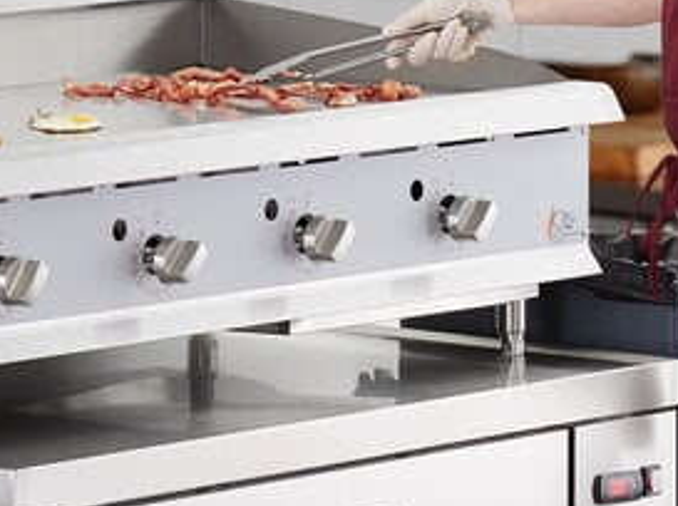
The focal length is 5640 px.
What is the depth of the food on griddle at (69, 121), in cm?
708.0
